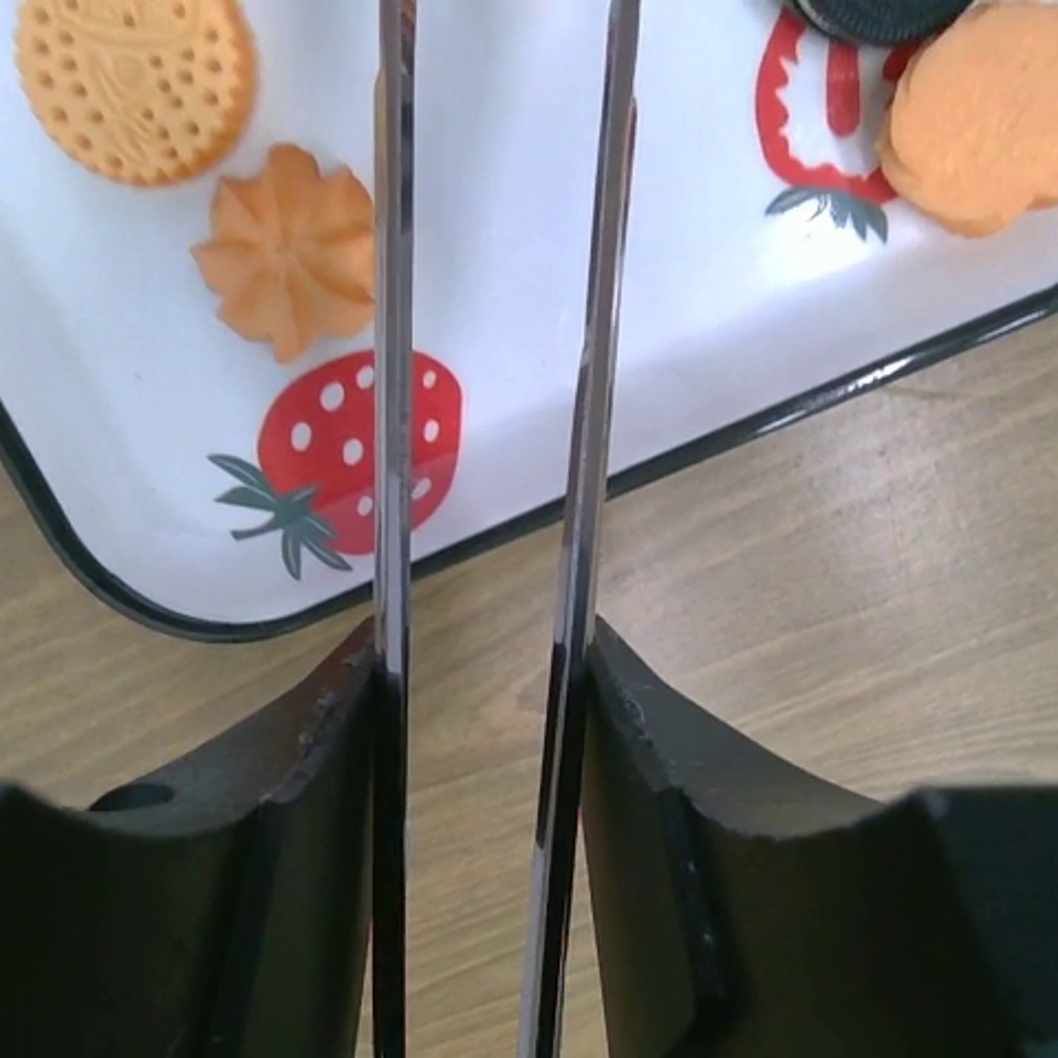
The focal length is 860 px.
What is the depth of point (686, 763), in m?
0.085
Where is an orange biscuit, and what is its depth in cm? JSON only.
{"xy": [133, 78], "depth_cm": 17.6}
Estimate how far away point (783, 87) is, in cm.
18.2
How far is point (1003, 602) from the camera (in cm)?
21.4
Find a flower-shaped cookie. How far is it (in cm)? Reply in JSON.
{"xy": [292, 247], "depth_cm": 18.2}
